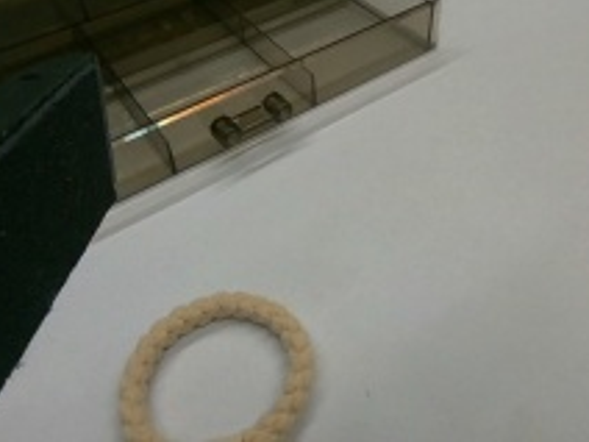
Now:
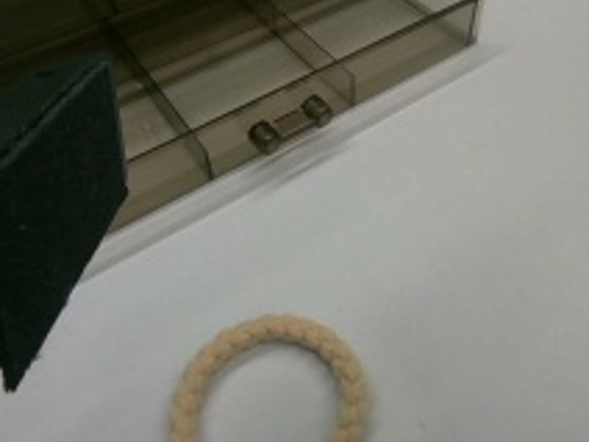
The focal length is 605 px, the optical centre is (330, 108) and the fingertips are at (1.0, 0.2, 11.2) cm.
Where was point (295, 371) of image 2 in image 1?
[247, 345]
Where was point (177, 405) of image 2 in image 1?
[128, 376]
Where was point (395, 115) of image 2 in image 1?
[356, 113]
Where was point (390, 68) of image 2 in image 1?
[351, 71]
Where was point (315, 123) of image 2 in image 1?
[274, 118]
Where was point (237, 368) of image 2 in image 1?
[190, 343]
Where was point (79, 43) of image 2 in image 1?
[51, 47]
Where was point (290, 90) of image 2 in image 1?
[251, 86]
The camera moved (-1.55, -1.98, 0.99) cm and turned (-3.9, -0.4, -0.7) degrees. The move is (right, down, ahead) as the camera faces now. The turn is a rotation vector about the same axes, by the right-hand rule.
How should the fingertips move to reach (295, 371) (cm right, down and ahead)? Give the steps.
Match in image 1: (247, 345)
Lens distortion: small
With the camera's turn undone = (247, 345) rotated by (3.9, 0.4, 0.7) degrees = (251, 297)
Parallax in y = 297 - 371 = -74 px
Pixels from centre = 297 - 108 = 189 px
Depth = (focal length * move down - pixels from centre * move ahead) / parallax = (605 * (-1.98) - 189 * 0.99) / (-74) = (-1197.9 - 187.11) / (-74) = -1385.01 / (-74) = 18.7 cm
Right of the camera = (x - centre x) * depth / focal length = (295 - 330) * 18.7 / 605 = -1.1 cm
Down from the camera = (y - centre y) * depth / focal length = (371 - 108) * 18.7 / 605 = 8.1 cm
From the fingertips = (right, down, depth) - fingertips = (-1.1, 8.1, 18.7) - (1.0, 0.2, 11.2) = (-2.1, 7.9, 7.5) cm
Between the fingers? no
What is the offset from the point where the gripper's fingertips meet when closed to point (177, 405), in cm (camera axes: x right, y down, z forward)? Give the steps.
Match in image 1: (128, 376)
Lens distortion: small
With the camera's turn undone = (128, 376) rotated by (3.9, 0.4, 0.7) degrees = (135, 325)
Parallax in y = 325 - 405 = -80 px
Pixels from centre = 325 - 108 = 217 px
Depth = (focal length * move down - pixels from centre * move ahead) / parallax = (605 * (-1.98) - 217 * 0.99) / (-80) = (-1197.9 - 214.83) / (-80) = -1412.73 / (-80) = 17.7 cm
Right of the camera = (x - centre x) * depth / focal length = (177 - 330) * 17.7 / 605 = -4.5 cm
Down from the camera = (y - centre y) * depth / focal length = (405 - 108) * 17.7 / 605 = 8.7 cm
From the fingertips = (right, down, depth) - fingertips = (-4.5, 8.7, 17.7) - (1.0, 0.2, 11.2) = (-5.5, 8.5, 6.5) cm
Between the fingers? no
